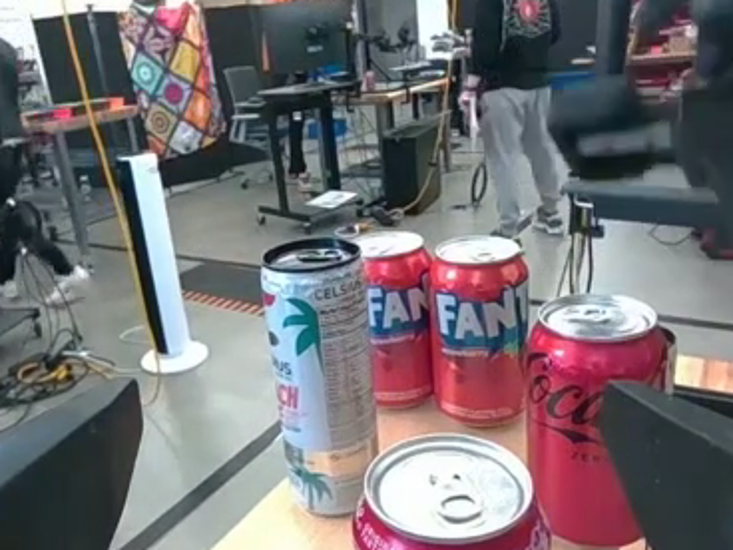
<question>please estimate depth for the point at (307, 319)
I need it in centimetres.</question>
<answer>Around 33.2 cm.</answer>
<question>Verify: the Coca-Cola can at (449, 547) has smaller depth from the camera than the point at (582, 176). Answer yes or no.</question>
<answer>yes</answer>
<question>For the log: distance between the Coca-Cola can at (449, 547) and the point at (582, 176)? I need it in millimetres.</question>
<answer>About 225 mm apart.</answer>
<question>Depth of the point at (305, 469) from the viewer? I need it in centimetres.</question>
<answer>It's about 36.7 cm away.</answer>
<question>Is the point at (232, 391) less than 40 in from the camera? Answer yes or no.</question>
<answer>no</answer>
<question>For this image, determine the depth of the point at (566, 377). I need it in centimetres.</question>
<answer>It's roughly 31.4 cm from the lens.</answer>
